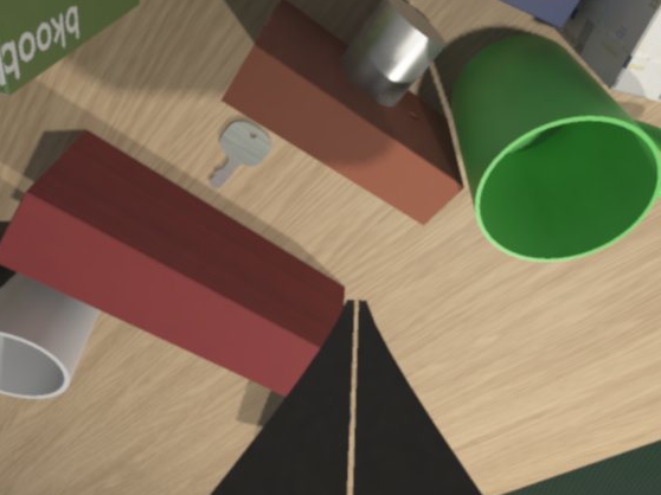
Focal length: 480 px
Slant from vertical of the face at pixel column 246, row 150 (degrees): 90 deg
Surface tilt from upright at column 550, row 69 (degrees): 1 deg
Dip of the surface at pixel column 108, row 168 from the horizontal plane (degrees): 90 deg
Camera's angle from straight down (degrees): 43 deg
